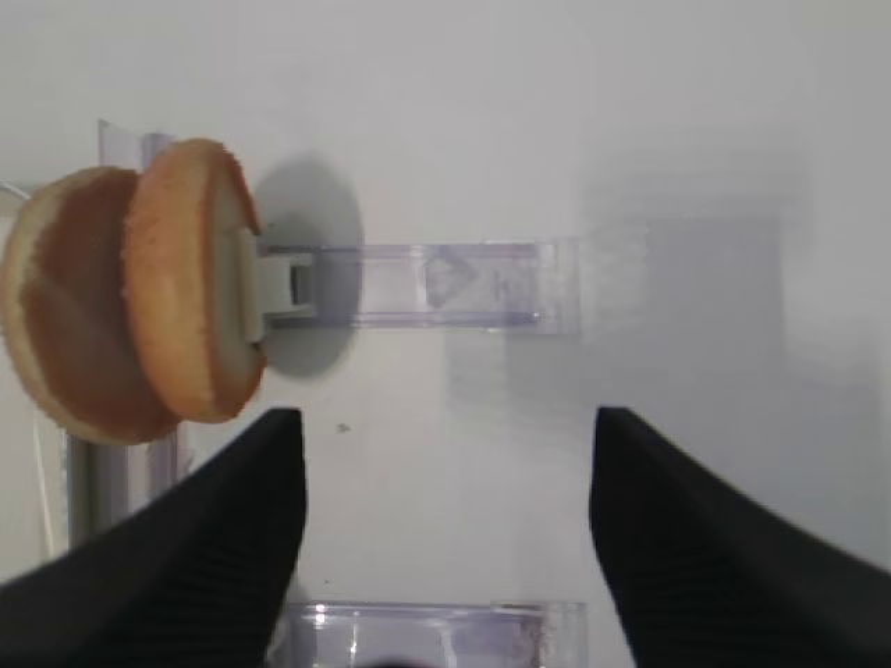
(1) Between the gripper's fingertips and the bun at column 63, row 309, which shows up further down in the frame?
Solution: The gripper's fingertips
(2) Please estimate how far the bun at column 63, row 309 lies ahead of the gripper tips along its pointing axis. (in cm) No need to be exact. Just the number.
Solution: 8
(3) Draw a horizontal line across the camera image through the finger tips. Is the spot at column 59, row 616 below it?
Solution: Yes
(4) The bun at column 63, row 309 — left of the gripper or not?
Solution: Yes
